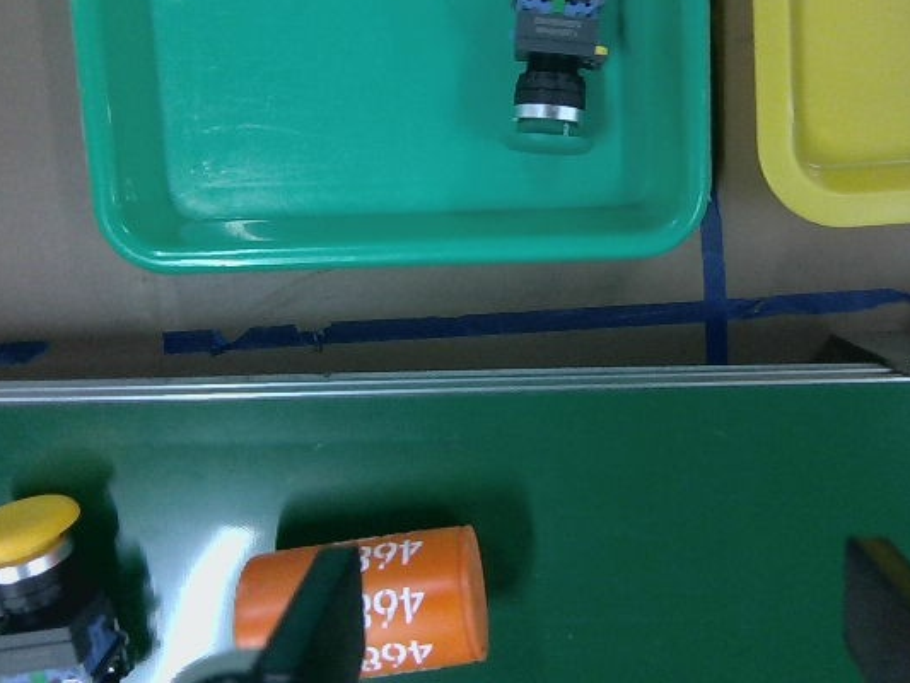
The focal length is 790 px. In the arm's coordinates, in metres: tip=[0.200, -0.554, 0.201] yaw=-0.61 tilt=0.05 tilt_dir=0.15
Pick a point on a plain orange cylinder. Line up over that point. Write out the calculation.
Plain orange cylinder: pixel (424, 596)
Going straight down, the gripper lands at: (560, 401)
Error right in the image ≈ -0.049 m
Error up in the image ≈ -0.057 m
Image right, in the arm's axes = (cos(yaw), sin(yaw)) = (cos(-0.61), sin(-0.61)) = (0.820, -0.573)
Image up, in the arm's axes = (-sin(yaw), cos(yaw)) = (0.573, 0.820)
Move = error right * image right + error up * image up = -0.049 * (0.820, -0.573) + (-0.057) * (0.573, 0.820) = (-0.073, -0.019) m
Target = tip + move = (0.200, -0.554) + (-0.073, -0.019) = (0.127, -0.573) m
Length of the move = sqrt((-0.073)^2 + (-0.019)^2) = 0.075 m
Lined up before moving (within 0.02 m)? 0.075 >= 0.02, so no
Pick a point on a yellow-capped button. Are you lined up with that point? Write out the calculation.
Yellow-capped button: pixel (29, 525)
Going straight down, the gripper lands at: (560, 401)
Error right in the image ≈ -0.188 m
Error up in the image ≈ -0.035 m
Image right, in the arm's axes = (cos(yaw), sin(yaw)) = (cos(-0.61), sin(-0.61)) = (0.820, -0.573)
Image up, in the arm's axes = (-sin(yaw), cos(yaw)) = (0.573, 0.820)
Move = error right * image right + error up * image up = -0.188 * (0.820, -0.573) + (-0.035) * (0.573, 0.820) = (-0.174, 0.079) m
Target = tip + move = (0.200, -0.554) + (-0.174, 0.079) = (0.026, -0.475) m
Length of the move = sqrt((-0.174)^2 + 0.079^2) = 0.191 m
Lined up (within 0.02 m)? 0.191 >= 0.02, so no
